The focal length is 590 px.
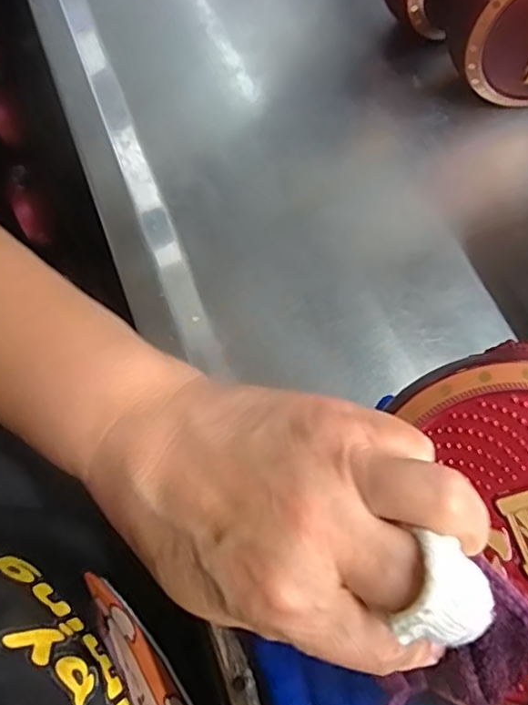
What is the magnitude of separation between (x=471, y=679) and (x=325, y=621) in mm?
68

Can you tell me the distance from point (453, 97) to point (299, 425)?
0.354 m

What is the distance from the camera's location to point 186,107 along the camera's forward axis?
0.636 metres

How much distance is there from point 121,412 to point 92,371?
0.77 inches

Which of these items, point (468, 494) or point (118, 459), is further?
point (118, 459)

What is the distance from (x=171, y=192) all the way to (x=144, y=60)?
0.466 ft

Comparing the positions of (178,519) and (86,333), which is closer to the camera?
(178,519)

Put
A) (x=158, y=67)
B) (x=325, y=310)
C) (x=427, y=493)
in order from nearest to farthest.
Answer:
(x=427, y=493)
(x=325, y=310)
(x=158, y=67)

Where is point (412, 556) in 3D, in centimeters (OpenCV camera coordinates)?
(4.3, 5.9, 17.0)

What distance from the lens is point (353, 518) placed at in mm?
173

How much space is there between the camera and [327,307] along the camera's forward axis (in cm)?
38.3

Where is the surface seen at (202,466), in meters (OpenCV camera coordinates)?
(-0.019, 0.036, 0.192)

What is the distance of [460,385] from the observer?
0.228m

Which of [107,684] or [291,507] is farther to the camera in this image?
[107,684]

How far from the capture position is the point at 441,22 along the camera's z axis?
16.50 inches

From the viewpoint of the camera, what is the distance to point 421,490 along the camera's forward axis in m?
0.169

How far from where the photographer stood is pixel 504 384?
0.221m

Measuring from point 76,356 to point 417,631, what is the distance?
14.3 cm

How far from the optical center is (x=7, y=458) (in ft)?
1.388

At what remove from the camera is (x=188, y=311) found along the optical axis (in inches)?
14.82

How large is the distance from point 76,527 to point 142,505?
21.7 cm

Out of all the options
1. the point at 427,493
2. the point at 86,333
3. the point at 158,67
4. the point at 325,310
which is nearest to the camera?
the point at 427,493

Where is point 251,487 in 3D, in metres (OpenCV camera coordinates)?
(-0.003, 0.041, 0.182)
